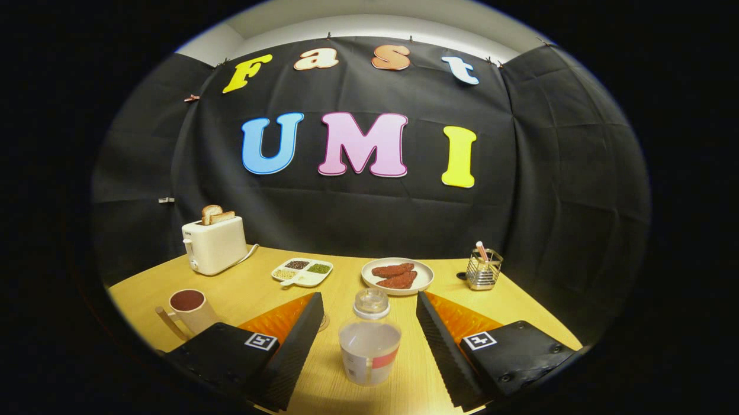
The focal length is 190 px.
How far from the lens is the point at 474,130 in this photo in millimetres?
727

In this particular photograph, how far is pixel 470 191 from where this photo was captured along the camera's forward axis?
0.751 metres

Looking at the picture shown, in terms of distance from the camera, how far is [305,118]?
0.714 m

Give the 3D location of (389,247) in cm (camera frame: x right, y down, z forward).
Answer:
(8.3, 18.8, 76.7)

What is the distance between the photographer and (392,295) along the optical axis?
1.338 ft

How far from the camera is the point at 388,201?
2.457 feet

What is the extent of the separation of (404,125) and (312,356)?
0.861 metres

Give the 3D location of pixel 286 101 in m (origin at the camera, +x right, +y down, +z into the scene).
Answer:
(-0.379, -0.563, 0.703)

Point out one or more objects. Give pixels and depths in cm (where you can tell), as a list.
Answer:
- coaster [323,322]
- toaster [215,245]: 40.7 cm
- cup [190,308]
- bottle [369,341]: 13.1 cm

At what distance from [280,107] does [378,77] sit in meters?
0.474

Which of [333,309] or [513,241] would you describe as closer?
[333,309]

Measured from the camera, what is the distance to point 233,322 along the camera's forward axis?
0.760 ft

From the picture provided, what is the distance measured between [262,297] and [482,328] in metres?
0.436

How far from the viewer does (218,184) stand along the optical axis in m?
0.729

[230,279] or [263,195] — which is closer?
[230,279]

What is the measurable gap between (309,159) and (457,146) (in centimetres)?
61.8

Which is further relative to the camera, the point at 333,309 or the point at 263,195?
the point at 263,195

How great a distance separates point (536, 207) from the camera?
63.8 cm
